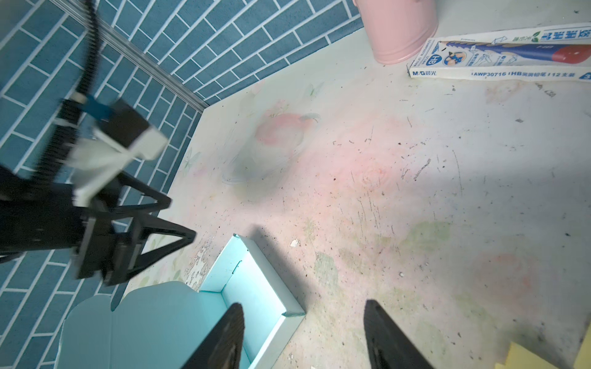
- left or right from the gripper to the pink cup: right
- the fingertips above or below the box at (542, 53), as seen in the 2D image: below
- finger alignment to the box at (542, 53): right: 24 cm / up: 11 cm
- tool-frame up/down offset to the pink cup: up: 15 cm
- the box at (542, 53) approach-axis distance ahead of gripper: 17 cm
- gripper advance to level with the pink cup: 28 cm
